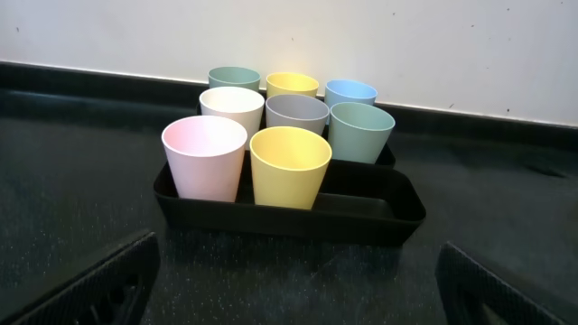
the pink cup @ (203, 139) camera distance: 30.1cm.
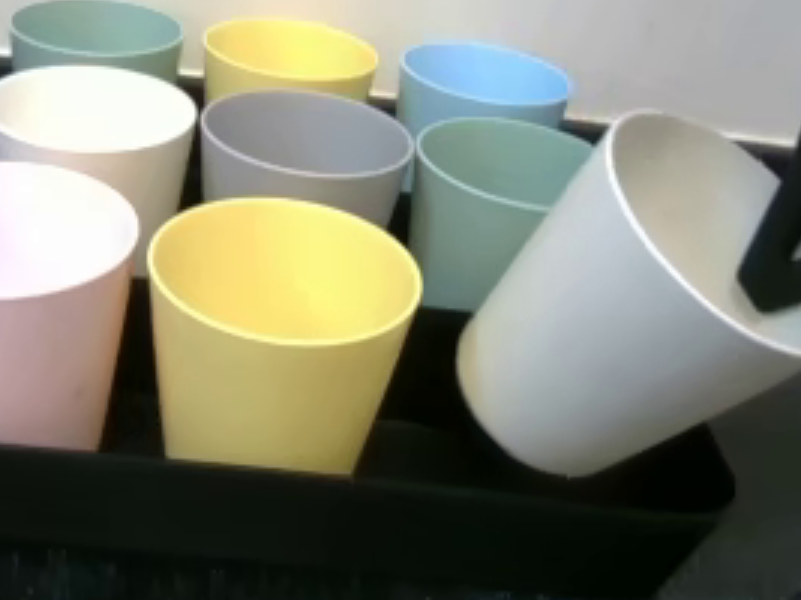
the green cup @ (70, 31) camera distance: 44.4cm.
